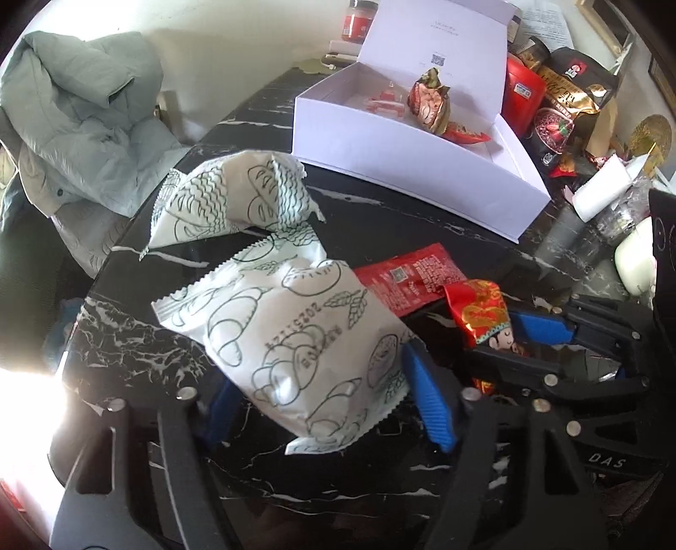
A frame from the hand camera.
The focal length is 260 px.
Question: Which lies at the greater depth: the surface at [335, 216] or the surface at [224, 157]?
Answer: surface at [335, 216]

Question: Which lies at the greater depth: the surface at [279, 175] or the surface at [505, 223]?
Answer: surface at [505, 223]

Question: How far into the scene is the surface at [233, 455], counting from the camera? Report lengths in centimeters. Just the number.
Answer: 9.4

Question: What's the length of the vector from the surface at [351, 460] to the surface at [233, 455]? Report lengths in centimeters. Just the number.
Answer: 5.6

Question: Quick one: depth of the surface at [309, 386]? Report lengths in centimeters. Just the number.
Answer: 8.2

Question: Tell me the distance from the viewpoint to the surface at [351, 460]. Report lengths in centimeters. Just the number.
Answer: 10.0

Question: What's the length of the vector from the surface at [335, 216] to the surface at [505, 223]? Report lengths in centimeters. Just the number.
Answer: 14.9

